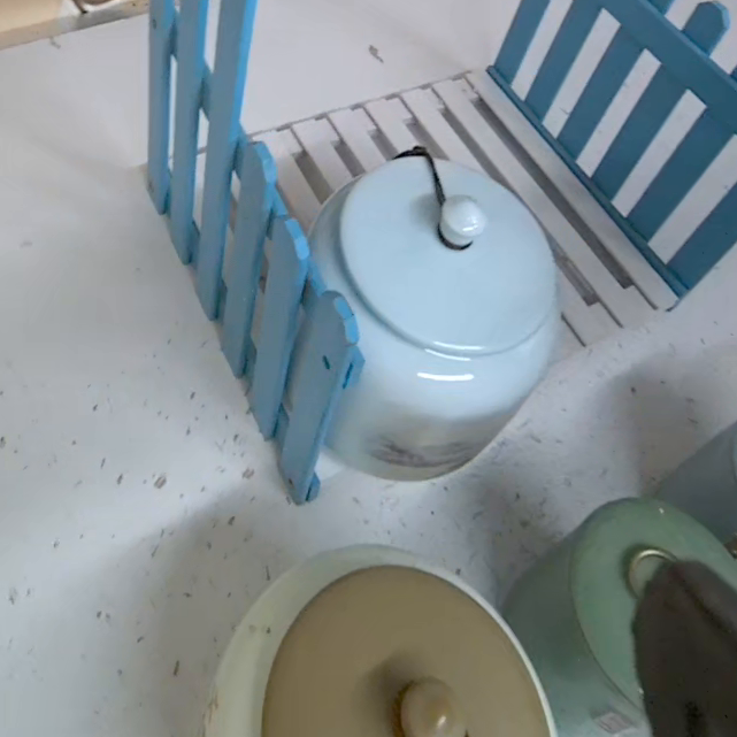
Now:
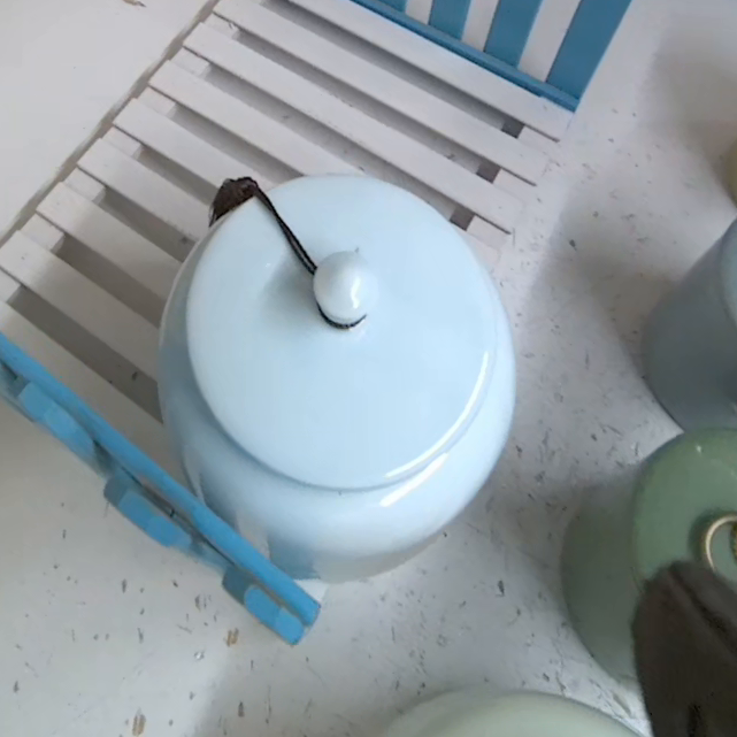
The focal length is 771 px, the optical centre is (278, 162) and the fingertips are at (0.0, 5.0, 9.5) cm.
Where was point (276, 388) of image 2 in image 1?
[388, 257]
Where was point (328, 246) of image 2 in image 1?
[461, 191]
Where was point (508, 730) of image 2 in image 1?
[400, 558]
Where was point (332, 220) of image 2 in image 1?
[471, 184]
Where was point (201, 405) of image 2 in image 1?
[336, 243]
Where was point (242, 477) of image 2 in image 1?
[340, 296]
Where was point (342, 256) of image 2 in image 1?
[469, 198]
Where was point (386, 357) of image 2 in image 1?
[470, 278]
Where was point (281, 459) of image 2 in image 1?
[372, 297]
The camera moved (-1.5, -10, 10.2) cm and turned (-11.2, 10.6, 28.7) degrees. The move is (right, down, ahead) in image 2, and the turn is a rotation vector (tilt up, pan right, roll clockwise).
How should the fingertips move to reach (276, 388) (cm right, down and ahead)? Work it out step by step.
Same point in image 1: (388, 257)
Lens distortion: small
Corrected for the turn = (388, 257) rotated by (11.2, -10.6, -28.7) degrees = (245, 82)
Shift in y = 82 - 388 = -306 px
Pixels from centre = 82 - 162 = -80 px
Depth = (focal length * move down - pixels from centre * move ahead) / shift = (771 * (-10) - (-80) * 10.2) / (-306) = (-7710 - (-816)) / (-306) = -6894 / (-306) = 22.5 cm
Right of the camera: about -0.1 cm
Down from the camera: about 6.2 cm
From the fingertips = (right, down, depth) - fingertips = (-0.1, 6.2, 22.5) - (0.0, 5.0, 9.5) = (-0.1, 1.2, 13.0) cm
Between the fingers? no
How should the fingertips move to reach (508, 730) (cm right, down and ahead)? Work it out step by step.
Same point in image 1: (400, 558)
Lens distortion: small
Corrected for the turn = (400, 558) rotated by (11.2, -10.6, -28.7) degrees = (381, 318)
Shift in y = 318 - 730 = -412 px
Pixels from centre = 318 - 162 = 156 px
Depth = (focal length * move down - pixels from centre * move ahead) / shift = (771 * (-10) - 156 * 10.2) / (-412) = (-7710 - 1591.2) / (-412) = -9301.2 / (-412) = 22.6 cm
Right of the camera: about 6.8 cm
Down from the camera: about 15.6 cm
From the fingertips = (right, down, depth) - fingertips = (6.8, 15.6, 22.6) - (0.0, 5.0, 9.5) = (6.8, 10.6, 13.1) cm
Between the fingers? no
